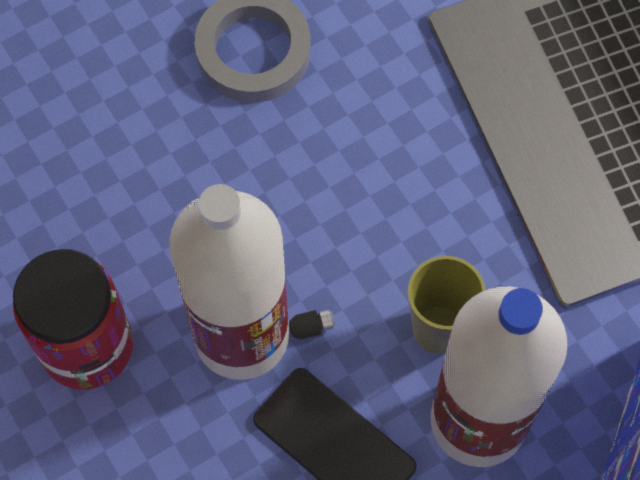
| distance from camera to the bottle @ (232, 281) (meters) | 1.1 |
| range the bottle @ (232, 281) to the spot at (399, 68) (meters) | 0.4 |
| the spot at (107, 201) distance from the spot at (358, 424) (meters) | 0.3 |
